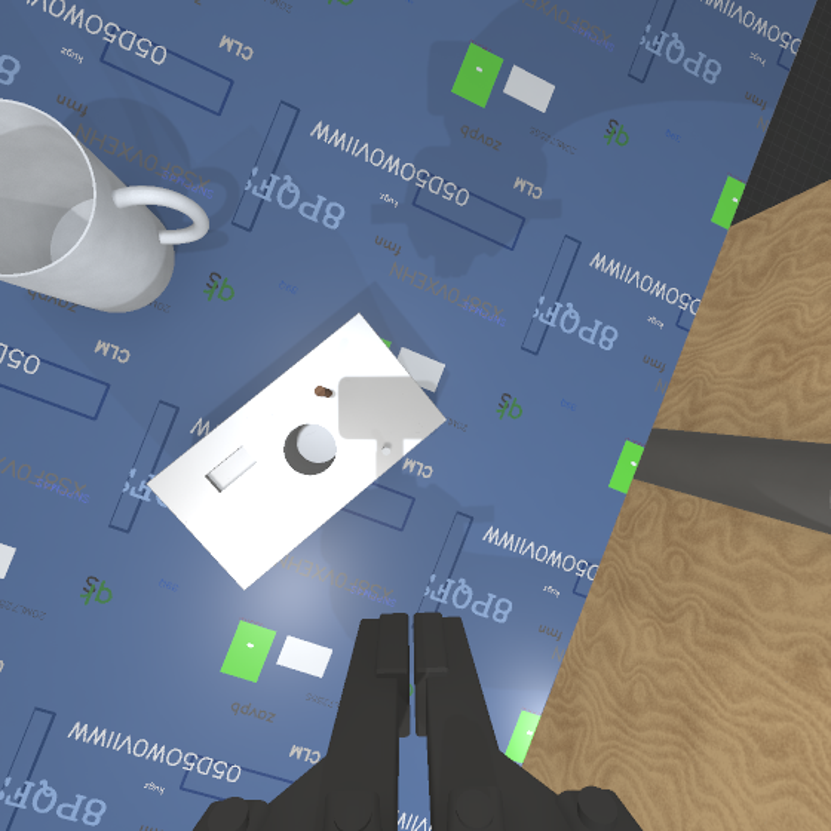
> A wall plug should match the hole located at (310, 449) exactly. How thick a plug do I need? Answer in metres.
0.04 m
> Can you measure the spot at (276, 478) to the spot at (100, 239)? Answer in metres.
0.17 m
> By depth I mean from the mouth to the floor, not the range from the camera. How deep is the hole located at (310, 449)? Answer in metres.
0.06 m
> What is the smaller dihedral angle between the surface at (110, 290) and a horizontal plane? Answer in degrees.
88°
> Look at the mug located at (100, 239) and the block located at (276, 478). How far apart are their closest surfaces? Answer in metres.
0.11 m
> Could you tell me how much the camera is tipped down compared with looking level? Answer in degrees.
83°
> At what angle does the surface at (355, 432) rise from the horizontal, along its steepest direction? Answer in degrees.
0°
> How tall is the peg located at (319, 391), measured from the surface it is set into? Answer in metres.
0.06 m
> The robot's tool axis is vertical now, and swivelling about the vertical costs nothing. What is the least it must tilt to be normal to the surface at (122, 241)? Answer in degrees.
89°
